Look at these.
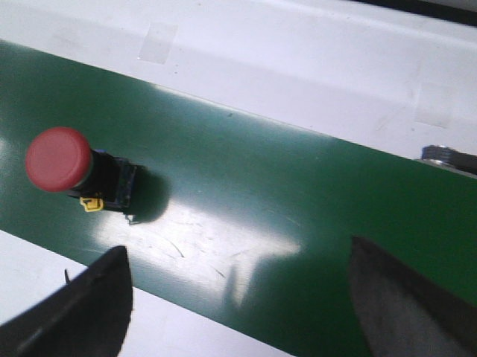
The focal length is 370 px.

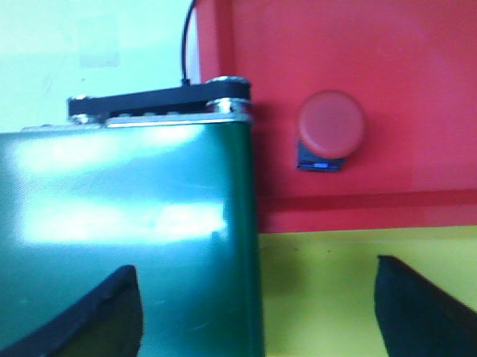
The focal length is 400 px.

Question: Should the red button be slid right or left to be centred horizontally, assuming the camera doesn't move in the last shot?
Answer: left

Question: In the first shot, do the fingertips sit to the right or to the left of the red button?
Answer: right

